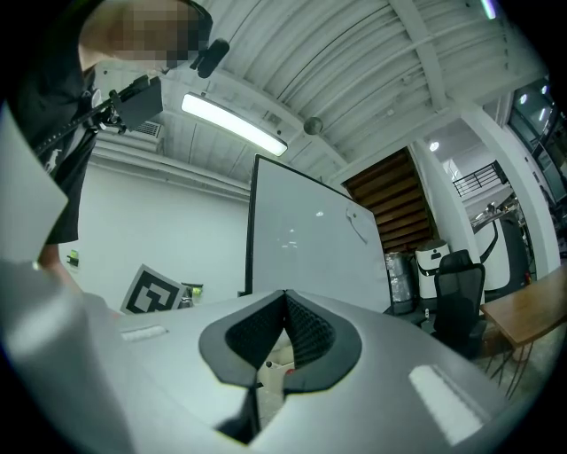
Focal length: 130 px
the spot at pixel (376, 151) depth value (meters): 1.5
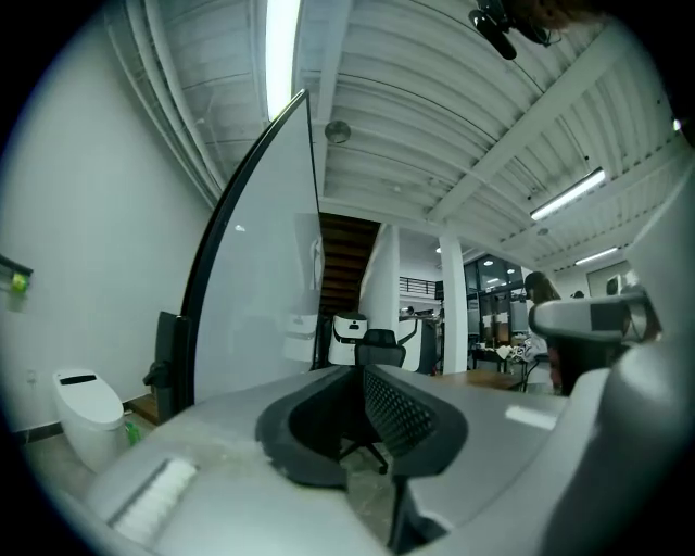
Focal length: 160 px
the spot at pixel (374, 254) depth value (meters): 2.8
